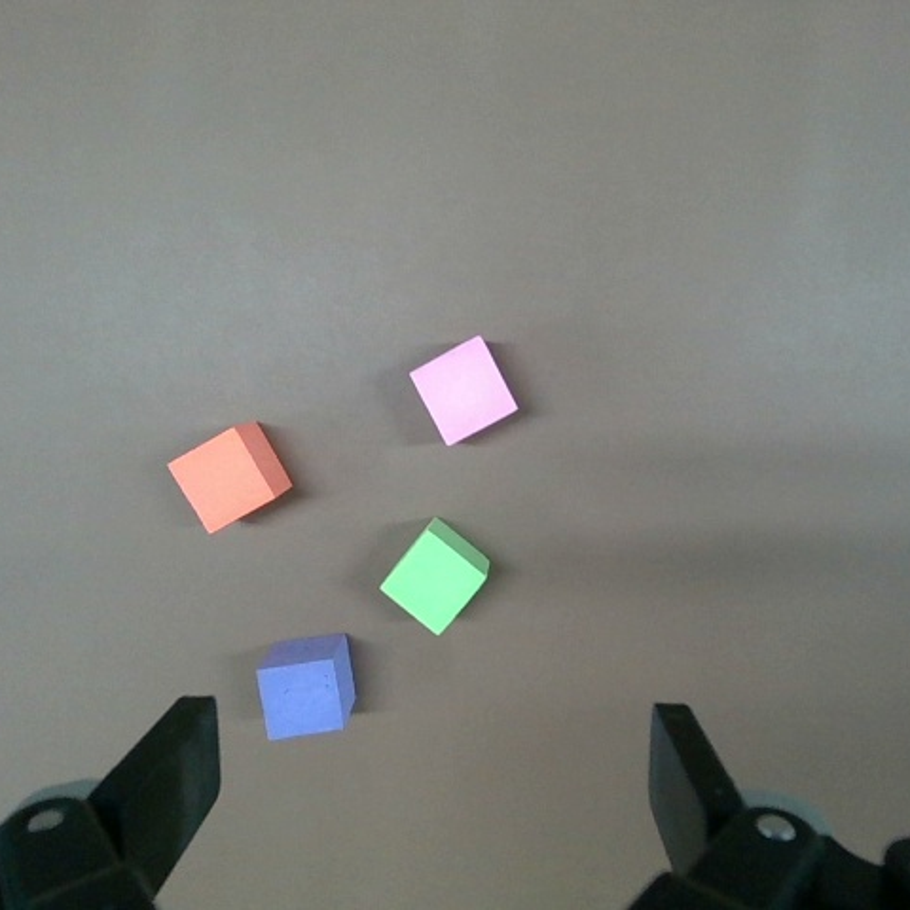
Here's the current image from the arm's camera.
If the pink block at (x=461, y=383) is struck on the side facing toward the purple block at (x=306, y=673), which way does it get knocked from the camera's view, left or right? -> Right.
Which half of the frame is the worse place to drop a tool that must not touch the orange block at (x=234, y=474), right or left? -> Left.
